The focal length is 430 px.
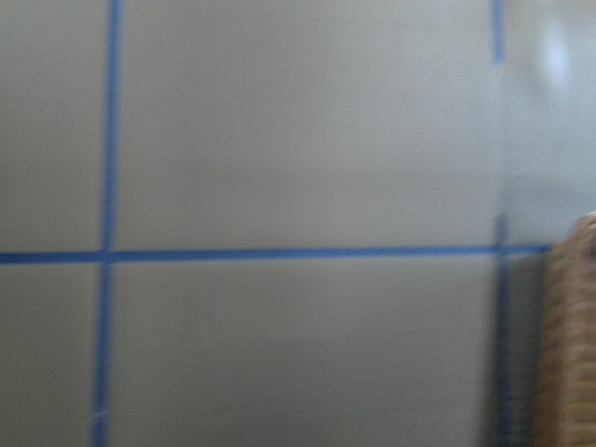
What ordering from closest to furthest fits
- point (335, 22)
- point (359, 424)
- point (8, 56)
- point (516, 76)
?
point (8, 56) < point (359, 424) < point (335, 22) < point (516, 76)

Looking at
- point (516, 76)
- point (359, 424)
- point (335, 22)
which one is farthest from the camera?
point (516, 76)

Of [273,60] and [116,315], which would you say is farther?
[273,60]

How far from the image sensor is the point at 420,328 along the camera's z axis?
1.471 feet

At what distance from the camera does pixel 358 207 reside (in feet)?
1.476

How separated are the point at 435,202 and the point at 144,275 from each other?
308mm

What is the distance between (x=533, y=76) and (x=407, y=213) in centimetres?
24.8

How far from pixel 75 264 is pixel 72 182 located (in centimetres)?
7.2

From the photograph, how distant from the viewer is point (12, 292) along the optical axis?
1.183ft

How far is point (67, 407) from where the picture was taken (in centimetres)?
36.6

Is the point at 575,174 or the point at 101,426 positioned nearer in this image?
the point at 101,426

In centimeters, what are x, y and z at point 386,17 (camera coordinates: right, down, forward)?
(9.7, -23.0, 47.6)

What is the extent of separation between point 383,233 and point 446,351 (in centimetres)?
14.0

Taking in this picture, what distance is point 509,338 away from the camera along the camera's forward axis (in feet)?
1.563

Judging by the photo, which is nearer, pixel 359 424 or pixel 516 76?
pixel 359 424

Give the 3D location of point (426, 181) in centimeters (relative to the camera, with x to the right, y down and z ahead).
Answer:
(14.0, -4.9, 47.4)

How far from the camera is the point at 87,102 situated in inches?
15.21

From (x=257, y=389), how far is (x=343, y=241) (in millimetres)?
166

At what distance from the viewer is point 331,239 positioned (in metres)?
0.440

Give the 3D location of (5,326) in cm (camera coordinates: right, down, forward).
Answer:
(-24.3, 8.3, 35.8)

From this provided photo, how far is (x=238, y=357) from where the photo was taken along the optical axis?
1.340 ft

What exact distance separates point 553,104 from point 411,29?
0.680 feet

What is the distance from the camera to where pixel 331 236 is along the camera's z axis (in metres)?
0.440
